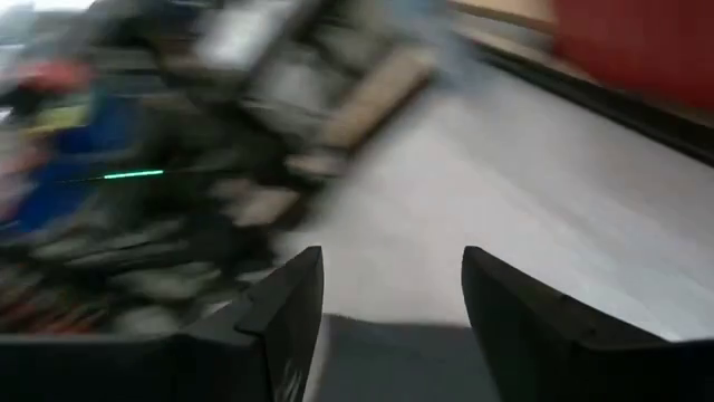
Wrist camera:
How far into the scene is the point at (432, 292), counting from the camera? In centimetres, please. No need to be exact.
About 42 cm

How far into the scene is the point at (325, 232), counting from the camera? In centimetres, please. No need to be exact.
About 61 cm

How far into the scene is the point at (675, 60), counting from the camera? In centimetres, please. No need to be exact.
About 28 cm

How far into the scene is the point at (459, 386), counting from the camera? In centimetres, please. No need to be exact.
About 34 cm

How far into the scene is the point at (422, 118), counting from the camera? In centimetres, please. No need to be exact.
About 60 cm

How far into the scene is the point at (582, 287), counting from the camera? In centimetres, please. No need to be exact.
About 32 cm

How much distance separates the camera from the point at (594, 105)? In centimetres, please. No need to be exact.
About 39 cm

